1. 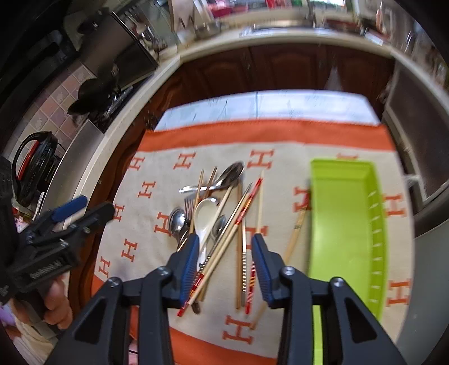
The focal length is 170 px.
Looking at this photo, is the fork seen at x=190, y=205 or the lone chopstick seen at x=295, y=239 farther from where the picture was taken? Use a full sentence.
In terms of distance to the camera, between the fork seen at x=190, y=205 and the lone chopstick seen at x=295, y=239 the larger belongs to the fork.
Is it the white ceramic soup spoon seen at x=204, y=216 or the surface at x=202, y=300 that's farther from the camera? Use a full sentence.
Depth comparison of the white ceramic soup spoon seen at x=204, y=216 and the surface at x=202, y=300: the farther is the white ceramic soup spoon seen at x=204, y=216.
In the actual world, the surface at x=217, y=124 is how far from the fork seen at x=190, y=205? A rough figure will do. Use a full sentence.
The fork seen at x=190, y=205 lies at a distance from the surface at x=217, y=124 of about 22cm.
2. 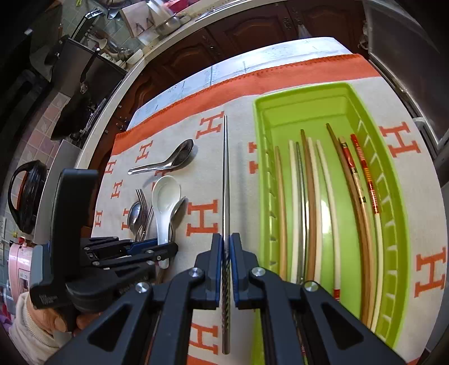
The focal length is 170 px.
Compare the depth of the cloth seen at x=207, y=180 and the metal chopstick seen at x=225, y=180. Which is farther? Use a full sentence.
Of the cloth seen at x=207, y=180 and the metal chopstick seen at x=225, y=180, the more distant from the viewpoint is the cloth.
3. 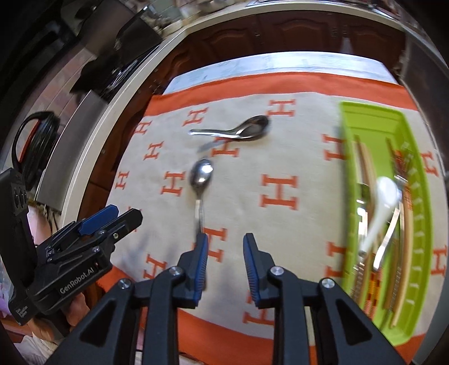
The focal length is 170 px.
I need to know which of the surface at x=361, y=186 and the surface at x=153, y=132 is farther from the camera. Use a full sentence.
Ranking the surface at x=361, y=186 and the surface at x=153, y=132 by depth, the farther comes out as the surface at x=153, y=132.
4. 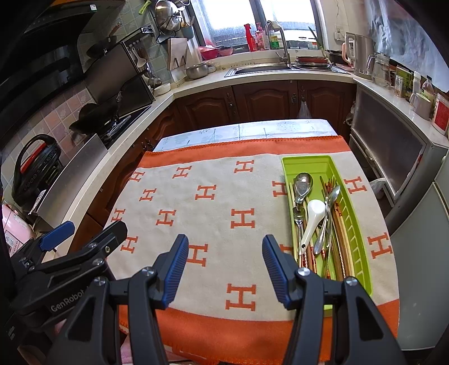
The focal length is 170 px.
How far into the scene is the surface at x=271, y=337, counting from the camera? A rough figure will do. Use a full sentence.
Seen from the camera, the surface at x=271, y=337 lies at a depth of 17cm.
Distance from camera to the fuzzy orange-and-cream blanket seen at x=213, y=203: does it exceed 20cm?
Yes
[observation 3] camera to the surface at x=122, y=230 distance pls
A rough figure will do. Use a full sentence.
The depth of the surface at x=122, y=230 is 13cm.
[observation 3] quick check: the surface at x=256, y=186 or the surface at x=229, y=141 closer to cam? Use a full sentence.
For the surface at x=256, y=186 versus the surface at x=229, y=141, closer to the camera is the surface at x=256, y=186.
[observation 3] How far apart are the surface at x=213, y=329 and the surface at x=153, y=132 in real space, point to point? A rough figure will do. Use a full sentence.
The vector from the surface at x=213, y=329 to the surface at x=153, y=132 has a length of 41cm.
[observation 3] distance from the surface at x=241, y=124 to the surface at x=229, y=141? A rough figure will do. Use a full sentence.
The surface at x=229, y=141 lies at a distance from the surface at x=241, y=124 of about 4cm.
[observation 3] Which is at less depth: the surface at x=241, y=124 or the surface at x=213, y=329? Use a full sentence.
Depth-wise, of the surface at x=241, y=124 and the surface at x=213, y=329, the nearer is the surface at x=213, y=329.
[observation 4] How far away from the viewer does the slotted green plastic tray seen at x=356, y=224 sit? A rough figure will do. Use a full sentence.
The slotted green plastic tray seen at x=356, y=224 appears at a camera distance of 21cm.
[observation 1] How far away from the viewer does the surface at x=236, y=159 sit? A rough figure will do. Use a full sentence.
The surface at x=236, y=159 lies at roughly 34cm from the camera.
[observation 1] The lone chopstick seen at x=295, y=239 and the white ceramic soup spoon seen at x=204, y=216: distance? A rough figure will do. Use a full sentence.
The distance separating the lone chopstick seen at x=295, y=239 and the white ceramic soup spoon seen at x=204, y=216 is roughly 15cm.
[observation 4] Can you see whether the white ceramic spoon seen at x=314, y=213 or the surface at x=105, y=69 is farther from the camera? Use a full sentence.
From the camera's viewpoint, the farther of the white ceramic spoon seen at x=314, y=213 and the surface at x=105, y=69 is the surface at x=105, y=69.
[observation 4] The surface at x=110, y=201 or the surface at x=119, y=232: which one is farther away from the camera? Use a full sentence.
In terms of distance to the camera, between the surface at x=110, y=201 and the surface at x=119, y=232 the larger belongs to the surface at x=110, y=201.
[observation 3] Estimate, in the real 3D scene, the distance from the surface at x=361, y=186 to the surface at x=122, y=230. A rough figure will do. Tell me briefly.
Straight-line distance, the surface at x=361, y=186 to the surface at x=122, y=230: 25cm.
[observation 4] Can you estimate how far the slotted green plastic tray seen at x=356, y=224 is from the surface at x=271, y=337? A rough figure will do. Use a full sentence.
The distance of the surface at x=271, y=337 from the slotted green plastic tray seen at x=356, y=224 is about 22cm.
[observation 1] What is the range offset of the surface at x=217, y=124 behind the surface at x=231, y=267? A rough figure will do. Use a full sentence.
Taking the surface at x=231, y=267 as the reference, the surface at x=217, y=124 is farther away by 16cm.
